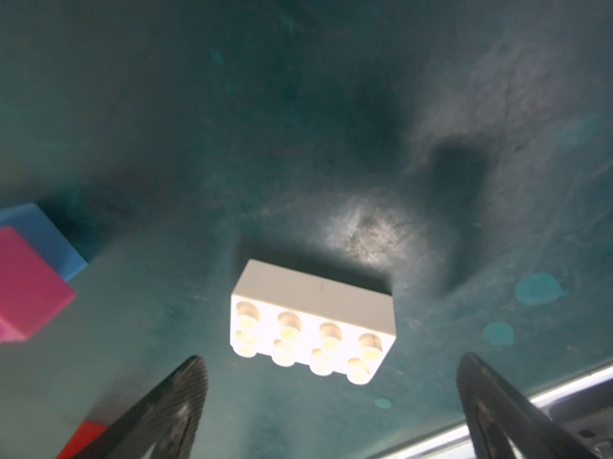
The white brick near (311, 321) sits 4.0 inches from the camera.
Along the camera's viewing axis, point (609, 110) is 2.6 inches out.
The actual distance between point (388, 260) and the white brick near (311, 321) is close to 1.5 inches.
The camera depth at point (101, 249) is 4.9 inches.
